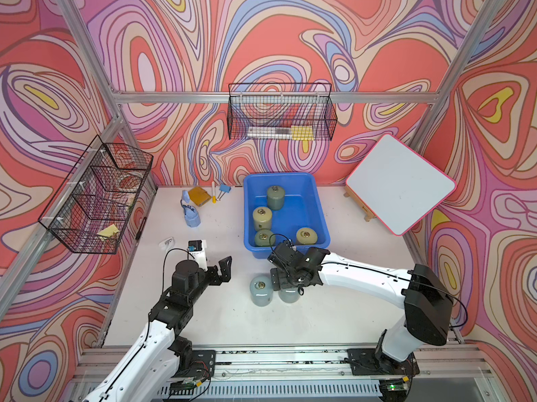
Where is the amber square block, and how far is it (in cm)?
(199, 196), 116.8 cm
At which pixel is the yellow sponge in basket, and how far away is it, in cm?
(111, 230), 72.4 cm
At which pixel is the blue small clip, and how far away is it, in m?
(224, 189), 1.215 m
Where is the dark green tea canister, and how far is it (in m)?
(276, 194), 1.086 m
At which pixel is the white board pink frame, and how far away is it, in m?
(396, 192), 0.988 m
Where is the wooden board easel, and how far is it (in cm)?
(369, 215), 106.8 cm
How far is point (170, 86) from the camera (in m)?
0.900
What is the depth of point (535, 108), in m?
0.606
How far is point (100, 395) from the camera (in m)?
0.429
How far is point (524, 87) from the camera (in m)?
0.630
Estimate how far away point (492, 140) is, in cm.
71.6
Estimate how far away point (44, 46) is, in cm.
65.0
